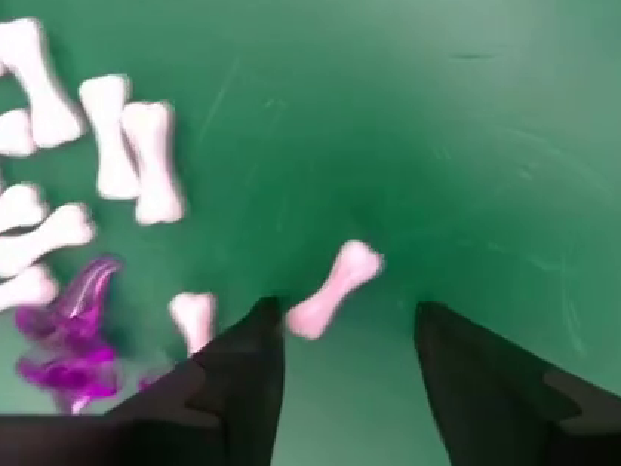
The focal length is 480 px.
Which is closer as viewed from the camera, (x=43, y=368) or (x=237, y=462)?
(x=237, y=462)

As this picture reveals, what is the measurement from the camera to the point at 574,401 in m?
0.061

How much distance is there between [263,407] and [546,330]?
66 mm

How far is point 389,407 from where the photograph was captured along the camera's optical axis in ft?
0.376

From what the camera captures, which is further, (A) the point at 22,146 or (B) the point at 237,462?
(A) the point at 22,146

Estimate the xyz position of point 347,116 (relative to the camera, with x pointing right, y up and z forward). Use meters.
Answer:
(0.008, 0.024, 0.101)

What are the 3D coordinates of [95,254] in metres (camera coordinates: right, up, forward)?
(-0.049, -0.005, 0.110)

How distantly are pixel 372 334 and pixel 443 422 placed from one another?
0.025 metres

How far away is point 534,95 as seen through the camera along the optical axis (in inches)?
3.87

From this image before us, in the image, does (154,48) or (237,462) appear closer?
(237,462)

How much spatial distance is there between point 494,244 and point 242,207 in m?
0.055

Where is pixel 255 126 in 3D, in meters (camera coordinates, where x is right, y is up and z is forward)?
(-0.012, 0.022, 0.102)

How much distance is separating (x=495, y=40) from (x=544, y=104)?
0.054ft

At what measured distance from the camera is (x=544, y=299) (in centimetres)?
10.6

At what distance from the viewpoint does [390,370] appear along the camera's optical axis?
112 mm

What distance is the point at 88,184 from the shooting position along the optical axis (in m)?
0.106

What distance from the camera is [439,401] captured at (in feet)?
0.307

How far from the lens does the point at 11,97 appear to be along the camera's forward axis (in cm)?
10.2

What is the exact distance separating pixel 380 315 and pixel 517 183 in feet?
0.135

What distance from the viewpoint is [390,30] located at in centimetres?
9.7

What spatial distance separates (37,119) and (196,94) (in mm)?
34
